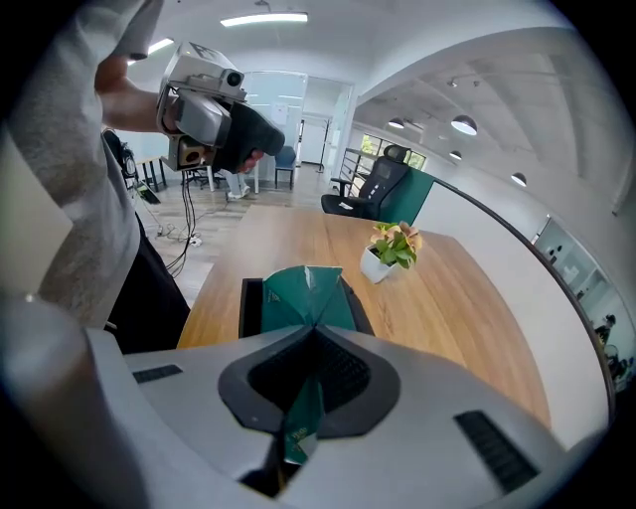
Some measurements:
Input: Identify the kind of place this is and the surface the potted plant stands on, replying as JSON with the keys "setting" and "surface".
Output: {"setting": "office", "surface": "wooden table"}
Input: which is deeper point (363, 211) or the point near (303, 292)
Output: point (363, 211)
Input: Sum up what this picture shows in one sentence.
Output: A gripper holds something shiny and green over a wooden table with a small potted plant, while a person stands at the left holding another handheld device.
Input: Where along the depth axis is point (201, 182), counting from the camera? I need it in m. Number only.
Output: 2.53
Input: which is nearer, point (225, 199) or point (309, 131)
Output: point (225, 199)
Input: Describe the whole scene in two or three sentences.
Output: In a bright, white-walled office, a grey and black gripper grasps a shiny green item above a wooden table. A small plant in a white pot sits on the table, with a black office chair behind it. At the left, a person in a grey top holds a white and black device with cables hanging nearby.
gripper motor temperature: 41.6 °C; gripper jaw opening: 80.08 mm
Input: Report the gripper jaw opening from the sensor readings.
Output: The gripper jaw opening is 80.08 mm.
